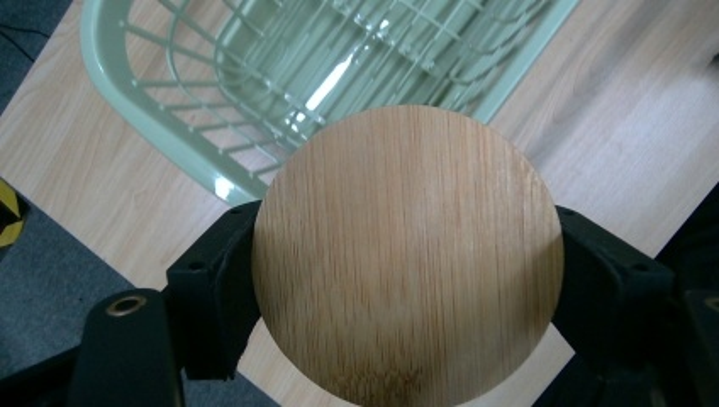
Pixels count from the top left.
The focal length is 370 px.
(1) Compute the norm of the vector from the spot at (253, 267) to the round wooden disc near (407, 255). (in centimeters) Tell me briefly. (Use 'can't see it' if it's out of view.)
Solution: It comes to 3.2 cm.
